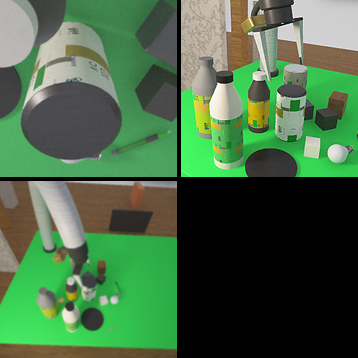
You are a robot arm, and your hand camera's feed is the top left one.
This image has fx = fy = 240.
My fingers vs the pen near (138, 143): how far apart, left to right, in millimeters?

72mm right

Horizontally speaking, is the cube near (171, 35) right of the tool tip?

yes

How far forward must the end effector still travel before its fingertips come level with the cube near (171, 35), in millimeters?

117mm

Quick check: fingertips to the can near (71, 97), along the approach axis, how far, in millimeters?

34mm

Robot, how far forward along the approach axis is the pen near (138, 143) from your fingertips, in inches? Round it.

7in

